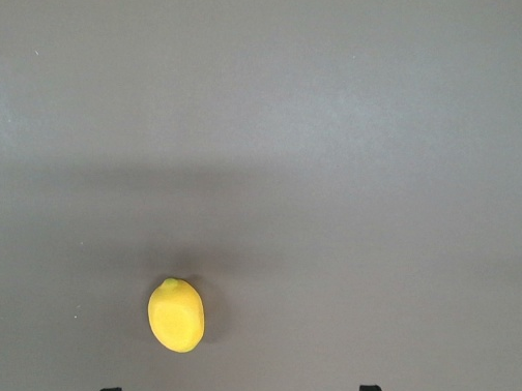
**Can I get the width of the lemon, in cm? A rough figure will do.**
6 cm.

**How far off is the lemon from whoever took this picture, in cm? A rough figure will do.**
45 cm.

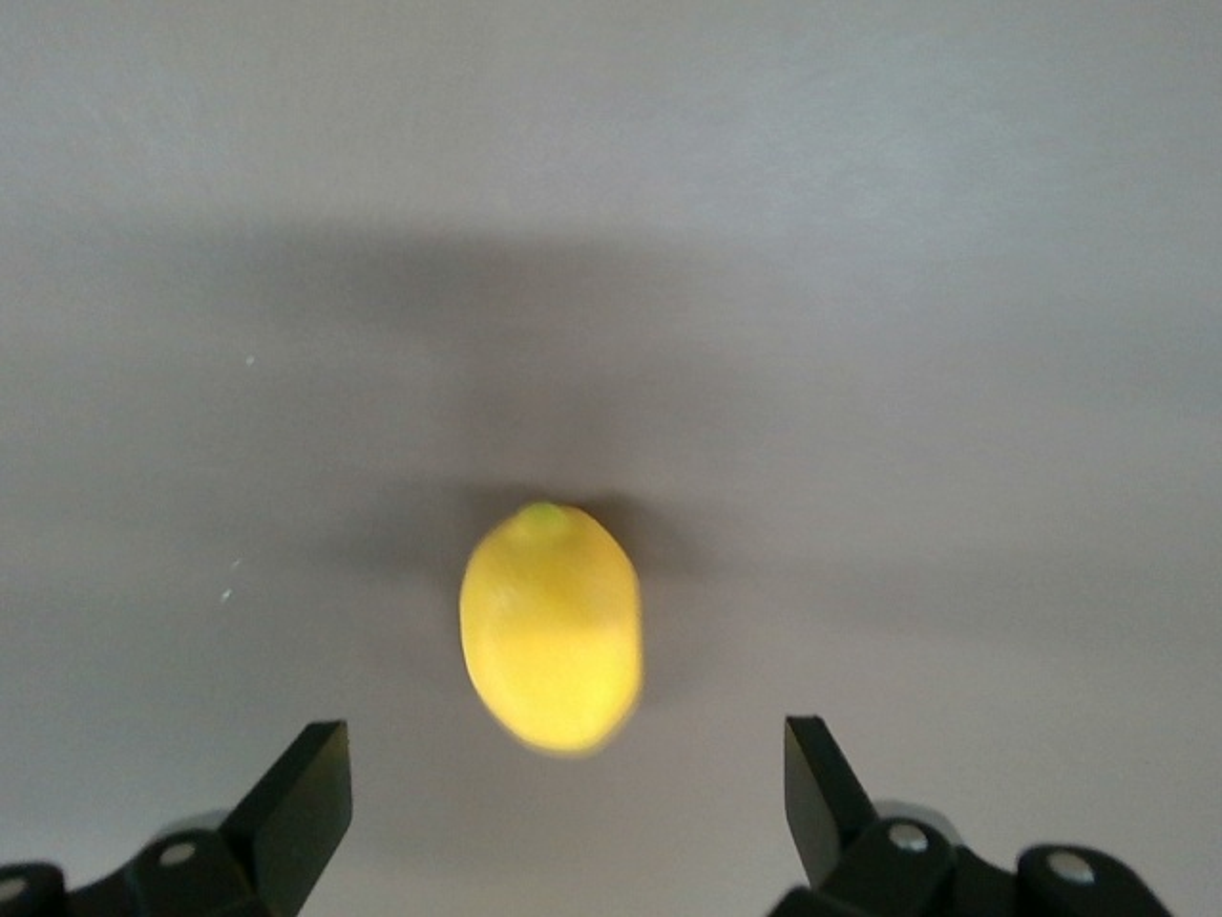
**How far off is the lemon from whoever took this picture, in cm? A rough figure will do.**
23 cm.

